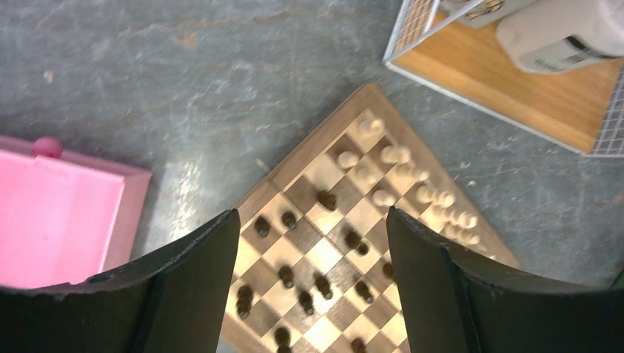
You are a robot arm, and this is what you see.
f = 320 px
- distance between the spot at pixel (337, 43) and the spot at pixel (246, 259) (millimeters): 242
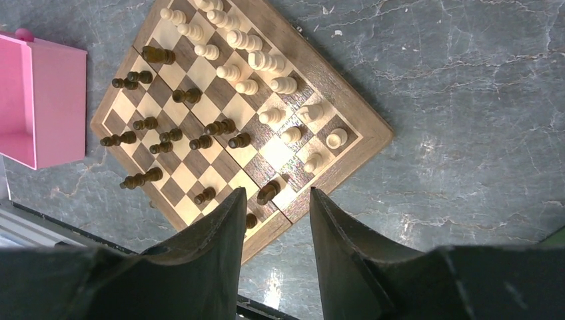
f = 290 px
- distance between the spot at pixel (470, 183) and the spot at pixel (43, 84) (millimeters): 510
